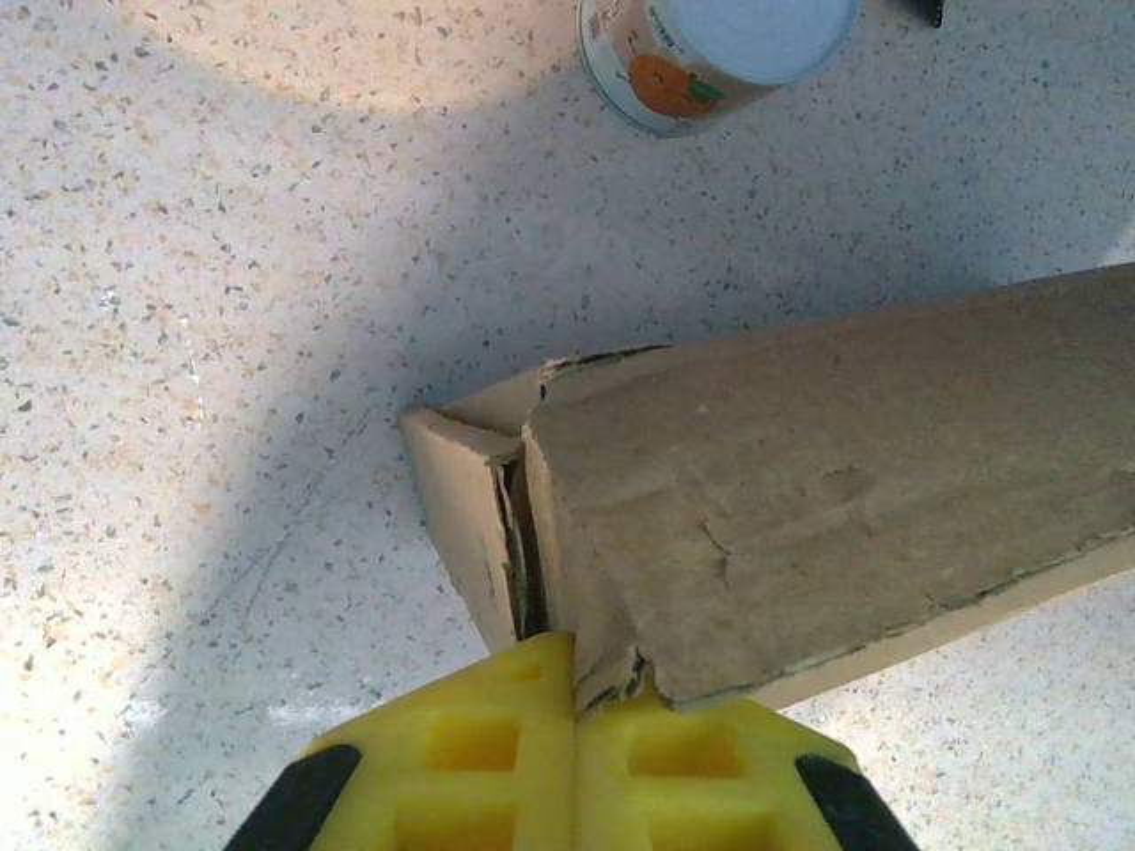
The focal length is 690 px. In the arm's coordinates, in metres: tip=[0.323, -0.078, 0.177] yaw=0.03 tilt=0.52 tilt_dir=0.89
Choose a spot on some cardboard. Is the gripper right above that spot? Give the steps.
Cardboard: at (782, 513)
Going straight down, the gripper lands at: (426, 493)
Offset right in the image ≈ 0.017 m
Offset up in the image ≈ 0.026 m, ignoring height (the point only appears below the landing spot because of the viewpoint)
Image right, in the arm's axes = (cos(yaw), sin(yaw)) = (cos(0.03), sin(0.03)) = (1.000, 0.030)
Image up, in the arm's axes = (-sin(yaw), cos(yaw)) = (-0.030, 1.000)
Move = offset right · image right + offset up · image up = 0.017 · (1.000, 0.030) + 0.026 · (-0.030, 1.000) = (0.016, 0.027) m
New position = tip + move = (0.323, -0.078) + (0.016, 0.027) = (0.339, -0.051) m
Length of the move = √(0.016² + 0.027²) = 0.031 m
Lined up (within 0.02 m)? 0.031 ≥ 0.02, so no
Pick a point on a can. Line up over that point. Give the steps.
Can: at (671, 62)
Going straight down, the gripper lands at: (426, 493)
Offset right in the image ≈ 0.074 m
Offset up in the image ≈ 0.136 m
Image right, in the arm's axes = (cos(yaw), sin(yaw)) = (cos(0.03), sin(0.03)) = (1.000, 0.030)
Image up, in the arm's axes = (-sin(yaw), cos(yaw)) = (-0.030, 1.000)
Move = offset right · image right + offset up · image up = 0.074 · (1.000, 0.030) + 0.136 · (-0.030, 1.000) = (0.070, 0.138) m
New position = tip + move = (0.323, -0.078) + (0.070, 0.138) = (0.393, 0.060) m
Length of the move = √(0.070² + 0.138²) = 0.155 m
Already lined up (within 0.02 m)? 0.155 ≥ 0.02, so no
